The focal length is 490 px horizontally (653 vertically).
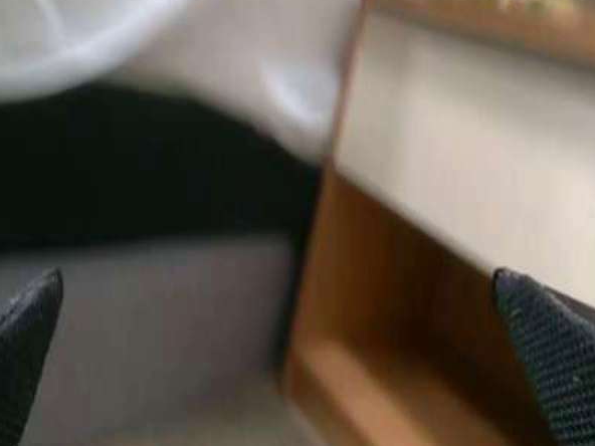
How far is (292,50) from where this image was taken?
536 mm

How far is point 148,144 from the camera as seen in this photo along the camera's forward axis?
50.4 cm

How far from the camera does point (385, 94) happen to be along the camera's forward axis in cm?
55.2

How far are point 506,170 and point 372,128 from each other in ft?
0.531

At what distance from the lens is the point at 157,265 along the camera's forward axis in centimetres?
56.1

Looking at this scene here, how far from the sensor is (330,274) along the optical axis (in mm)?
688

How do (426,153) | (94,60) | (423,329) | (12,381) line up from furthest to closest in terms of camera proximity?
(423,329) > (426,153) > (94,60) > (12,381)

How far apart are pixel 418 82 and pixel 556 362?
17.17 inches

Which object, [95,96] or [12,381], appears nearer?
[12,381]

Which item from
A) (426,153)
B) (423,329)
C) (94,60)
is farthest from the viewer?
(423,329)

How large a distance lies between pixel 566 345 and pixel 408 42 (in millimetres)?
455

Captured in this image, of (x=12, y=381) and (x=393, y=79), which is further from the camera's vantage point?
(x=393, y=79)

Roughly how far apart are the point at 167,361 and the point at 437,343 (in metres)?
0.459

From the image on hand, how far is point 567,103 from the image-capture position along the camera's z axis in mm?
406

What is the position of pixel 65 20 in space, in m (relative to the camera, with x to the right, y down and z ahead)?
(-0.167, -0.110, 0.341)

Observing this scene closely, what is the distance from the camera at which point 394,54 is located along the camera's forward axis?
1.770ft

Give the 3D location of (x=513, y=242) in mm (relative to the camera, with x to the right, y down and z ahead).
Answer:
(183, 14, 441)

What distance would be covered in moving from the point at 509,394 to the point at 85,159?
0.650 metres

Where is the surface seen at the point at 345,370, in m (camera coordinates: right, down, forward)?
(0.068, 0.163, 0.716)

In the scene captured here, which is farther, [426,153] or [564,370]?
[426,153]

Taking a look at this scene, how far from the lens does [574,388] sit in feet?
0.322

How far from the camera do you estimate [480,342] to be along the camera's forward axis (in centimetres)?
76.7

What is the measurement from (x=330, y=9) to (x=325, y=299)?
0.979ft
